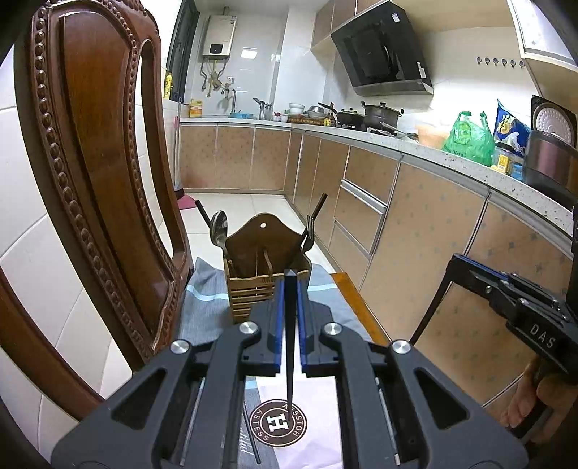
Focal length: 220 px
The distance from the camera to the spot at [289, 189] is 2.220 meters.
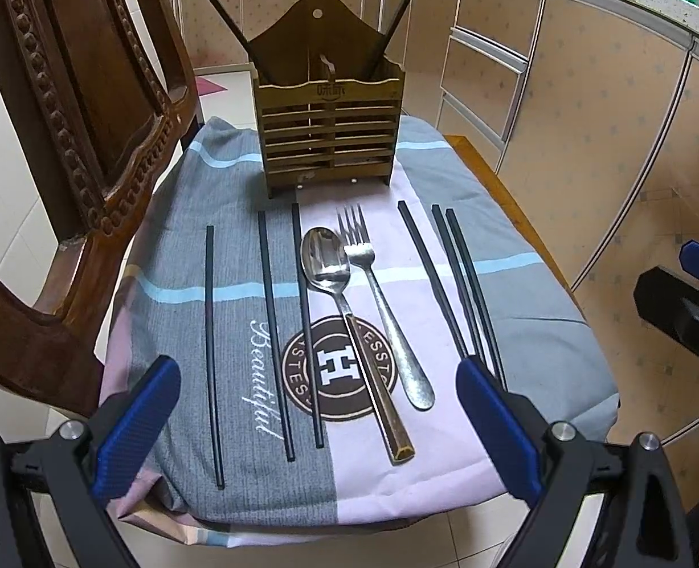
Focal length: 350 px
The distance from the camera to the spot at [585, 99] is 0.517 meters.
